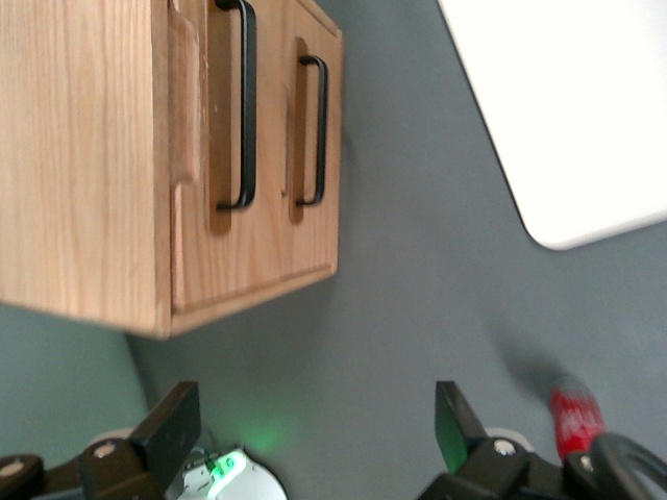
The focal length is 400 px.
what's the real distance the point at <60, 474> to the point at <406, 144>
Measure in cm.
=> About 50.5 centimetres apart.
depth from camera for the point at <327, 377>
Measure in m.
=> I'd say 0.624 metres.
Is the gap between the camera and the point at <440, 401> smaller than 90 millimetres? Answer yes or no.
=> no
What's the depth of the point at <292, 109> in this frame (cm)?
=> 42.4 centimetres, roughly.
